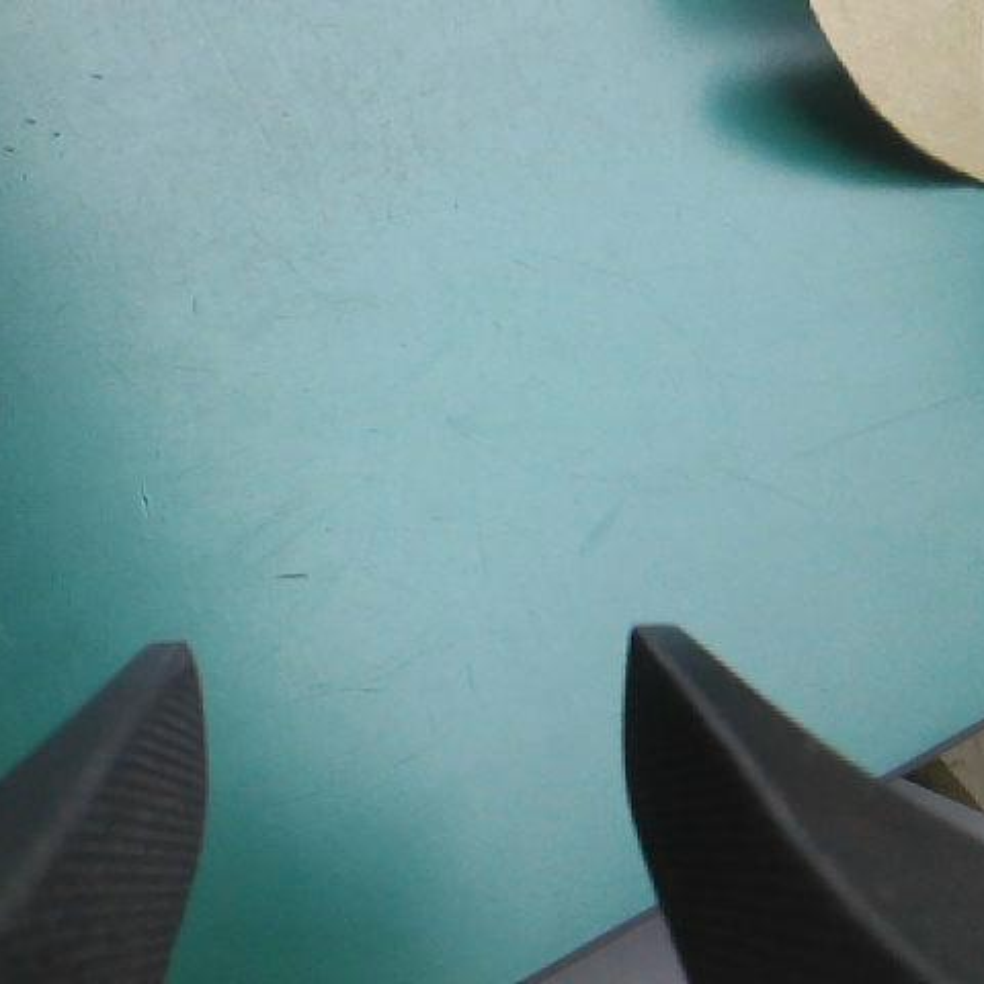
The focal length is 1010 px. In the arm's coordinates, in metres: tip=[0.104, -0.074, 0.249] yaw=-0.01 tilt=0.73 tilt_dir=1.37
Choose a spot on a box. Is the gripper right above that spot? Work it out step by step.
Box: at (964, 80)
Going straight down, the gripper lands at: (307, 772)
Gap right in the image ≈ 0.225 m
Gap up in the image ≈ 0.224 m
Image right, in the arm's axes = (cos(yaw), sin(yaw)) = (cos(-0.01), sin(-0.01)) = (1.000, -0.010)
Image up, in the arm's axes = (-sin(yaw), cos(yaw)) = (0.010, 1.000)
Move = gap right × image right + gap up × image up = 0.225 × (1.000, -0.010) + 0.224 × (0.010, 1.000) = (0.227, 0.222) m
New position = tip + move = (0.104, -0.074) + (0.227, 0.222) = (0.331, 0.148) m
Distance to move = √(0.227² + 0.222²) = 0.318 m
Lined up (within 0.02 m)? 0.318 ≥ 0.02, so no
